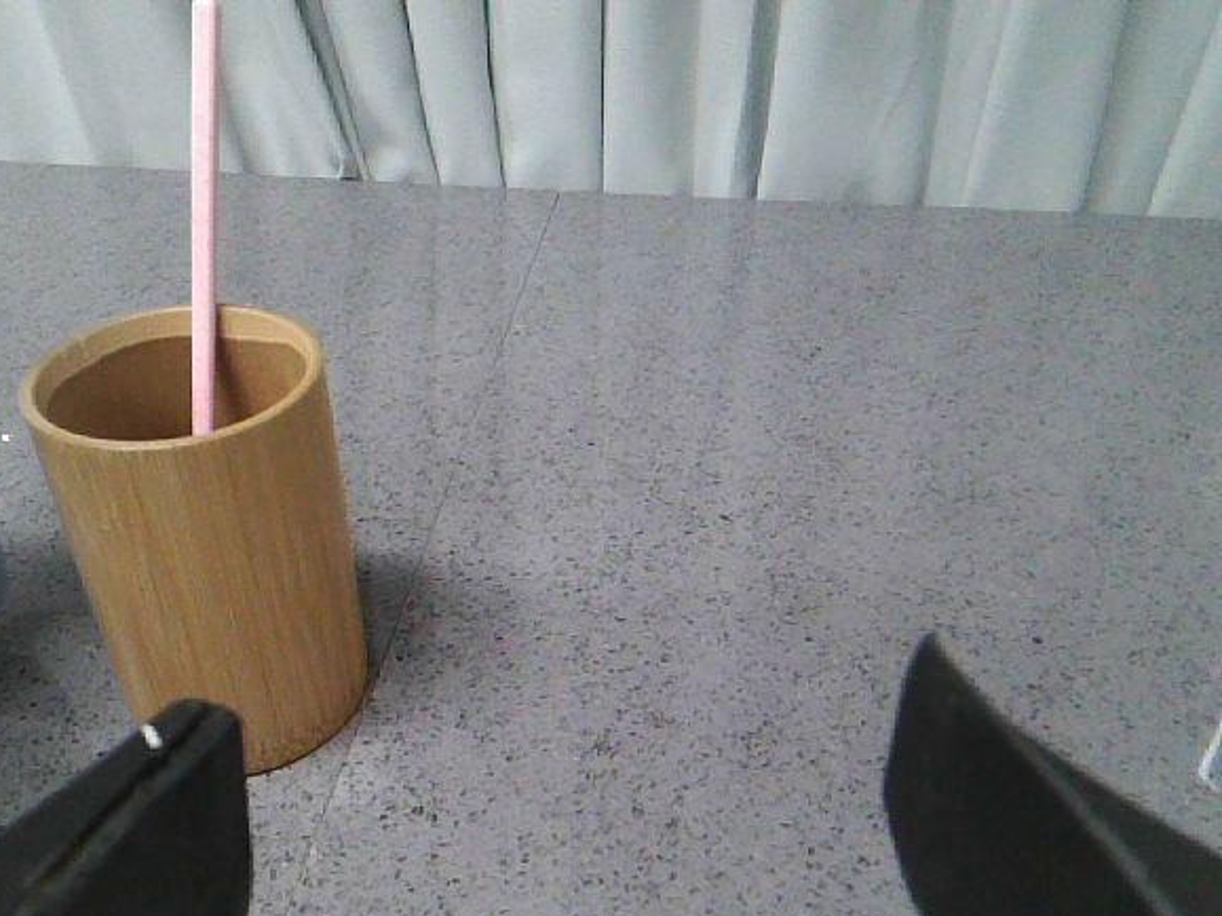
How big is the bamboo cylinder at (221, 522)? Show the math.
Actual size ≈ 14.9 cm
Opposite edges: (146, 311), (304, 752)
Size in pixels = sqrt((304 - 146)^2 + (752 - 311)^2) = 468 px
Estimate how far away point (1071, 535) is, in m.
0.43
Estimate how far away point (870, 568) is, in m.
0.42
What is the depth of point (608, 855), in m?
0.32
